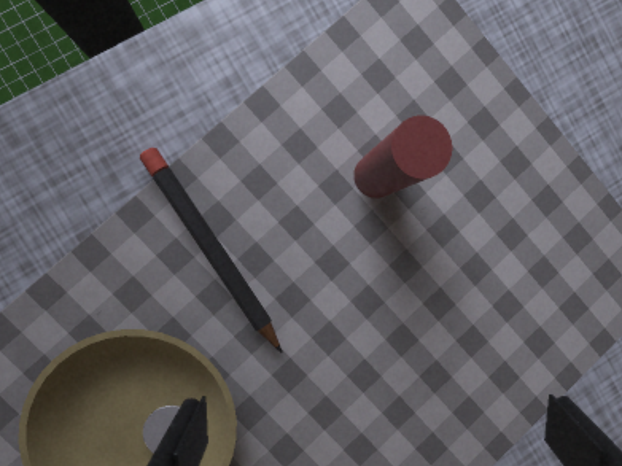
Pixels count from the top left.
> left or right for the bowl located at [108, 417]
Left.
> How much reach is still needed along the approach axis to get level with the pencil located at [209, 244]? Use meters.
Close to 0.111 m.
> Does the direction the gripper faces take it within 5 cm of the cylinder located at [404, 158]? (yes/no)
no
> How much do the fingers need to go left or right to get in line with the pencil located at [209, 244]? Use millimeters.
My estimate is 69 mm left.
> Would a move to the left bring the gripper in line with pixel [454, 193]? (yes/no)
no
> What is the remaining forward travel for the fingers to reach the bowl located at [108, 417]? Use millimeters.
Around 95 mm forward.
